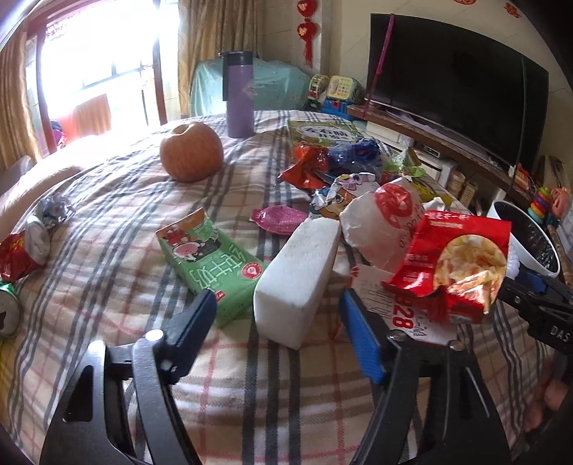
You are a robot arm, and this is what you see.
Straight-line distance, the surface at column 165, row 323 to the printed paper slip at pixel column 405, row 315: 15.9cm.
Ranking the plaid blanket at pixel column 251, row 393 and the surface at column 179, row 205 by depth, the farther comes out as the surface at column 179, row 205.
The red chip bag at pixel column 455, row 265 sits 9.6cm from the camera.
